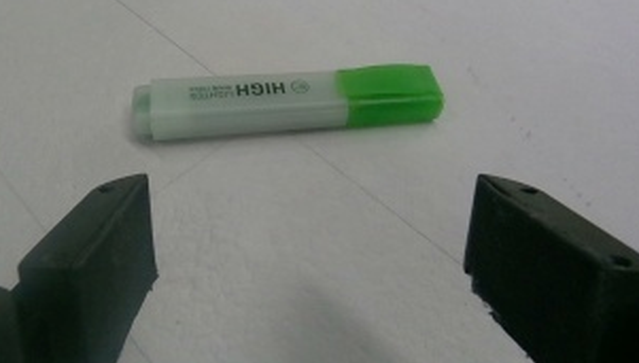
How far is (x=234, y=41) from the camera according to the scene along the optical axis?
0.213m

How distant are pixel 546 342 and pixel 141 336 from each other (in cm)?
10.7

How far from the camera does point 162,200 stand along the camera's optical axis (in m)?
0.161

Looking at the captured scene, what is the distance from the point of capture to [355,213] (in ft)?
0.553

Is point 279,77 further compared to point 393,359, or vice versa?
point 279,77

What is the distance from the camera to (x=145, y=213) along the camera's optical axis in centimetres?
9.2

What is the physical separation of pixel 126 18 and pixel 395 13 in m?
0.134

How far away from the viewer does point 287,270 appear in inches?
6.01

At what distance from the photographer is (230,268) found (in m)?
0.150

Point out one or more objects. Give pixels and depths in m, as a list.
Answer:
- highlighter (287, 102): 0.176 m

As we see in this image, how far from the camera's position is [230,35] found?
0.215 m

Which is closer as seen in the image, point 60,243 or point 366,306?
point 60,243

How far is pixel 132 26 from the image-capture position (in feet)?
0.693

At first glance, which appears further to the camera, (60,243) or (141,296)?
(141,296)

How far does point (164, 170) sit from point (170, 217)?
21 millimetres

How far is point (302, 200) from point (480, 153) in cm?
7.6

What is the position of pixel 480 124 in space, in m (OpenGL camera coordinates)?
(0.067, 0.024, -0.201)

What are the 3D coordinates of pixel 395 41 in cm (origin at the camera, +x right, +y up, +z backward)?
(3.6, 6.7, -22.5)
